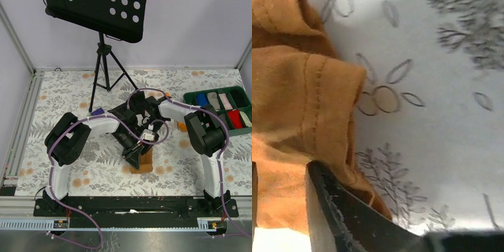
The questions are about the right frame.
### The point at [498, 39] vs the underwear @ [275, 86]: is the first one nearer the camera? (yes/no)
yes

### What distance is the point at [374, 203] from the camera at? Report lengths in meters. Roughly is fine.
0.14 m

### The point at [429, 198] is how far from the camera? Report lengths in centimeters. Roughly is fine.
13 cm

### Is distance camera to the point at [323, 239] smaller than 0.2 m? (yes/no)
yes

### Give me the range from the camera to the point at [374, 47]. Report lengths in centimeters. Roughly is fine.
11 cm

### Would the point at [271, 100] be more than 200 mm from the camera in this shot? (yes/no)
no

